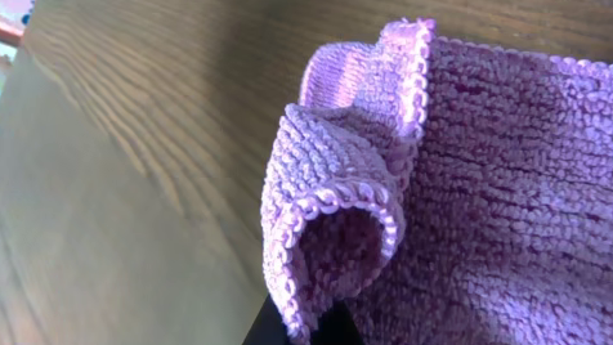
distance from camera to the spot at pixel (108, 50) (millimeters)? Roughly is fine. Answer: 401
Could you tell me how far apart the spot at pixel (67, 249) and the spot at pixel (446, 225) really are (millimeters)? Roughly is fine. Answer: 369
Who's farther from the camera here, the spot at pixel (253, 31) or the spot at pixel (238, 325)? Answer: spot at pixel (253, 31)
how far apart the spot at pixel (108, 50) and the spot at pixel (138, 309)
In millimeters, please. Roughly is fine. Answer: 253
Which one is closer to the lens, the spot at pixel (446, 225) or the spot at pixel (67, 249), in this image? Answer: spot at pixel (446, 225)
